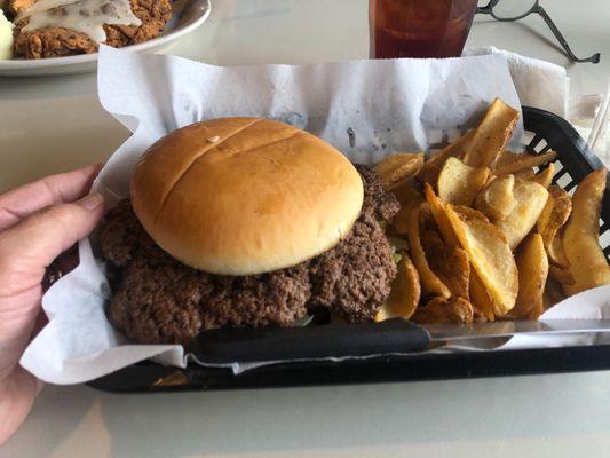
Distance of the potato wedge at (488,258) relative to the beef patty at (251,297) (m)? Roughly is fine. Answer in JSON.
Answer: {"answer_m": 0.14}
How long is the sesame-free top bun (m)? Roughly is fine. Answer in JSON.
Answer: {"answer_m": 0.12}
Along the viewing direction, how far away is the hamburger (m)? Roughly is fine. Answer in JSON.
Answer: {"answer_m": 0.42}
